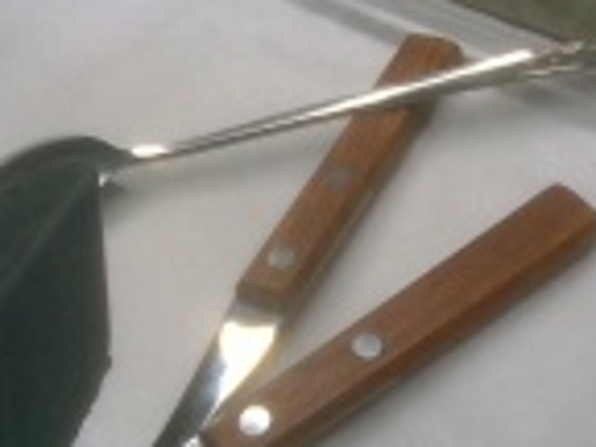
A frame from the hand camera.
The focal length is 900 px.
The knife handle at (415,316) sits 18.6 centimeters from the camera.
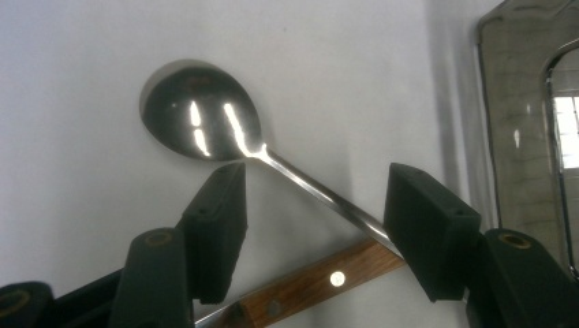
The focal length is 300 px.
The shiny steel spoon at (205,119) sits 11.3 centimeters from the camera.
